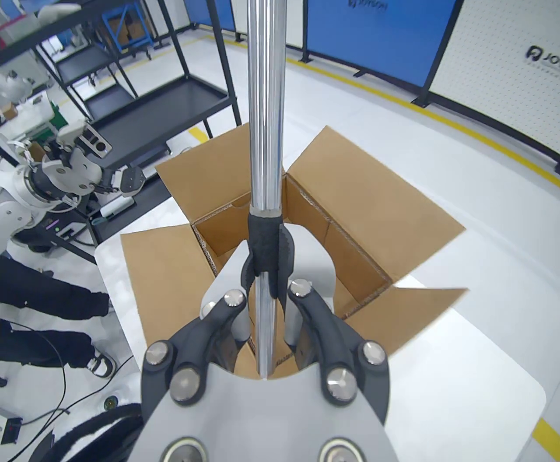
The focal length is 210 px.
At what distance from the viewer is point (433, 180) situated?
4.494 feet

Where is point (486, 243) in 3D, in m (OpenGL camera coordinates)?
(1.233, -0.060, -1.120)

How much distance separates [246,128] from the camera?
381mm

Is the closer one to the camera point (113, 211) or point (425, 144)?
point (113, 211)

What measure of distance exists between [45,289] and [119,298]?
50.5 cm

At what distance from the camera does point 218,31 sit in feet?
1.942

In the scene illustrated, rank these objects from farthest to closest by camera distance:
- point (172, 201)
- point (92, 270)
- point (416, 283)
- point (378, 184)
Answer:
point (92, 270), point (172, 201), point (416, 283), point (378, 184)

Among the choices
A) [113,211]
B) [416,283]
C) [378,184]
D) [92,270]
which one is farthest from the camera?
[92,270]

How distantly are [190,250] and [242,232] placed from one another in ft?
0.486

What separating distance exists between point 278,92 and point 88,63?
1.700 m

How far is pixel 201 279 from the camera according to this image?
1.098 feet

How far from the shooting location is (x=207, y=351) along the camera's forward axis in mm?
65

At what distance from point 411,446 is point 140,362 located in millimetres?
542

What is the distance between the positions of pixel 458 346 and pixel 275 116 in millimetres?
548

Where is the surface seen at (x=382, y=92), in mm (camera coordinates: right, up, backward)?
(1091, 1382, -1967)

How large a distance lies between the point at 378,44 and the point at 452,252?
6.385ft

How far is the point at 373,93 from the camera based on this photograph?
1.973m

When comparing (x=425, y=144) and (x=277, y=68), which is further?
(x=425, y=144)

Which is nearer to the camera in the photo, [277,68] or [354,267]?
[277,68]

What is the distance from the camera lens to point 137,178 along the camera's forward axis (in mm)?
360

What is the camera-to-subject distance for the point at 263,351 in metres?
0.141

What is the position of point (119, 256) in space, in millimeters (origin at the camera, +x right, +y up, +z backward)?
(-432, -69, -590)

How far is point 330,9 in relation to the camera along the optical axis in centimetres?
182.6
